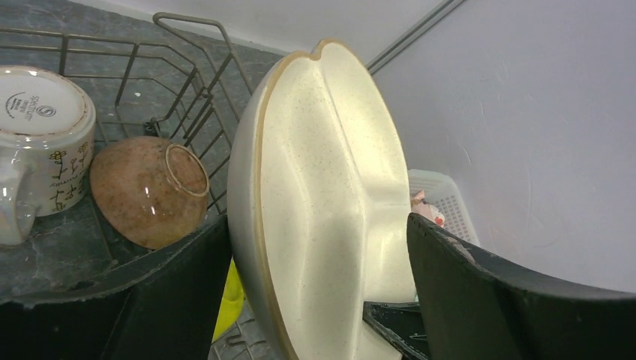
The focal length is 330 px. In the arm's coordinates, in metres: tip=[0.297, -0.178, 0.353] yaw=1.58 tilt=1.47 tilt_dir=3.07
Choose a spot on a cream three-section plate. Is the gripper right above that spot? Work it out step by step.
Cream three-section plate: at (319, 204)
Going straight down, the gripper lands at: (299, 231)
Offset right in the image ≈ 0.011 m
Offset up in the image ≈ 0.018 m
Image right, in the arm's axes = (cos(yaw), sin(yaw)) = (cos(1.58), sin(1.58)) = (-0.009, 1.000)
Image up, in the arm's axes = (-sin(yaw), cos(yaw)) = (-1.000, -0.009)
Move = offset right × image right + offset up × image up = 0.011 × (-0.009, 1.000) + 0.018 × (-1.000, -0.009) = (-0.018, 0.011) m
Goal = tip + move = (0.297, -0.178) + (-0.018, 0.011) = (0.279, -0.167) m
Length of the move = √((-0.018)² + 0.011²) = 0.021 m
Lined up (within 0.02 m)? 0.021 ≥ 0.02, so no
